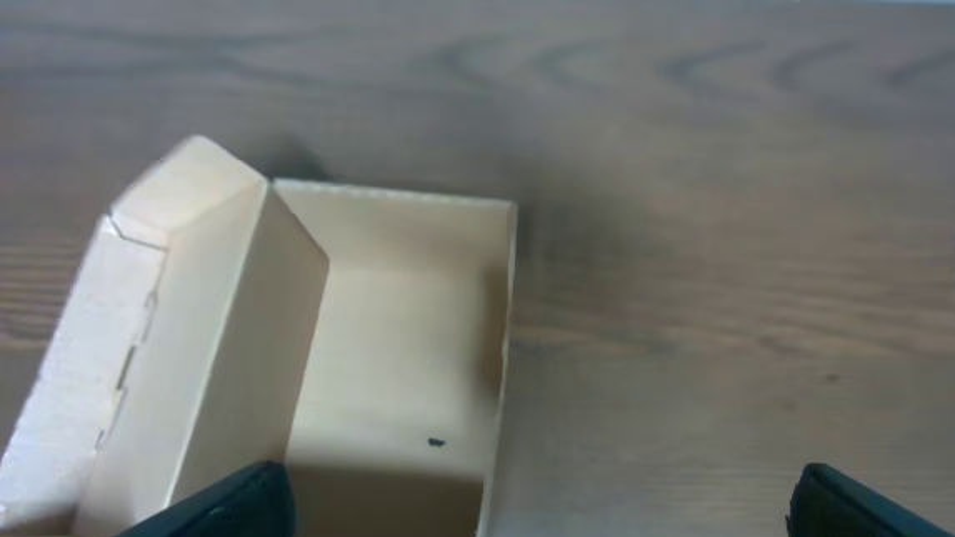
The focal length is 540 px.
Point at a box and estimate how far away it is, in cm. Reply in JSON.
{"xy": [284, 331], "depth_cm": 32.3}
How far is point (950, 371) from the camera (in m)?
0.376
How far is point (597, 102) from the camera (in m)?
0.445
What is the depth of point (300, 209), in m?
0.314
